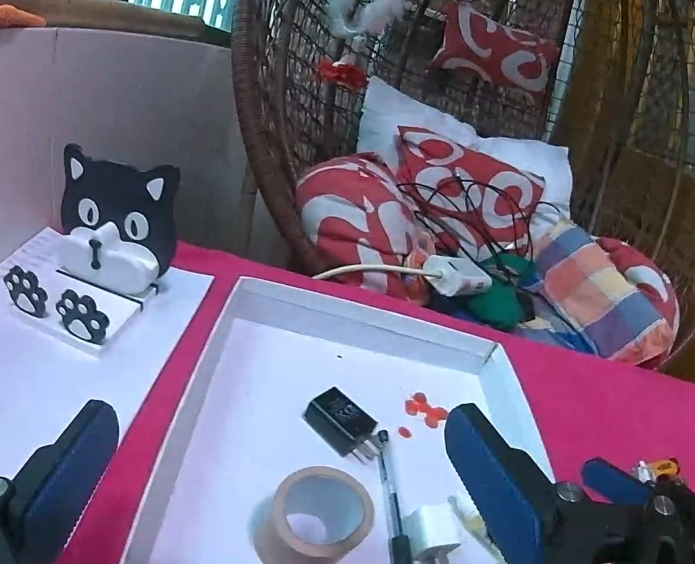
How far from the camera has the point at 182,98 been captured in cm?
59.4

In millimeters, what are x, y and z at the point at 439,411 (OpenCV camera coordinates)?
(78, 104, 307)

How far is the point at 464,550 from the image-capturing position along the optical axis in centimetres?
20.2

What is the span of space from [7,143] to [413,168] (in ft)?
2.27

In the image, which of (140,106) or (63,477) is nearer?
(63,477)

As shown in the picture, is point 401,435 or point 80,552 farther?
point 401,435

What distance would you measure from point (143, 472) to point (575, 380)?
1.505 feet

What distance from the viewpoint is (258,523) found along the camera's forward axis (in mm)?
182

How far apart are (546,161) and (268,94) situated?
714mm

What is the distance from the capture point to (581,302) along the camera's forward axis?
1.969 feet

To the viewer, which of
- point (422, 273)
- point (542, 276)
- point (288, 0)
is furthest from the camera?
point (542, 276)

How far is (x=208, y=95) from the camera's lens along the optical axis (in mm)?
708

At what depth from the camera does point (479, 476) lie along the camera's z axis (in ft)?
0.29

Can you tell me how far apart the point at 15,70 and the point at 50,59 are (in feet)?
0.17

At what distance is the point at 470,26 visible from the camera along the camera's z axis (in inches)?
29.75

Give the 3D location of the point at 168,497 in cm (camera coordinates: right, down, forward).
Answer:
(-9.2, 11.5, 17.1)

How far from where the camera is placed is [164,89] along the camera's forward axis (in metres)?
0.52

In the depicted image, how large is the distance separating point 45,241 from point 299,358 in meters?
0.28

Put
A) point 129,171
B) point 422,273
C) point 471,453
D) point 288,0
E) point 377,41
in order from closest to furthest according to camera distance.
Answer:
1. point 471,453
2. point 129,171
3. point 422,273
4. point 288,0
5. point 377,41

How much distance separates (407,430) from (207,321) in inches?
7.21

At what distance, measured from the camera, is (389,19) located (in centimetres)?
47.6

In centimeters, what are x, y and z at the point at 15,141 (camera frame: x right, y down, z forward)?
(-28.6, -13.2, 24.0)
